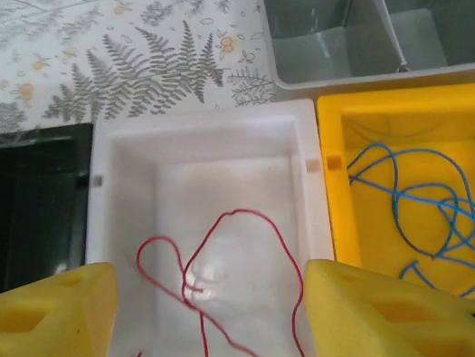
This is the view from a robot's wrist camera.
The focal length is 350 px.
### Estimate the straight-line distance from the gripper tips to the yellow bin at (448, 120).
15.9 cm

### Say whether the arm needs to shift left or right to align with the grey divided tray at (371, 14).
Right

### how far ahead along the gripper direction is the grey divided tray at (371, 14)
14.3 cm

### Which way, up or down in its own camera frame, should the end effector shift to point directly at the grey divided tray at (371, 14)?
Up

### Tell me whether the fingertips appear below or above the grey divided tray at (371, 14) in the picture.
Below

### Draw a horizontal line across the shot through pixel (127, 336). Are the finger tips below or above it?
Above

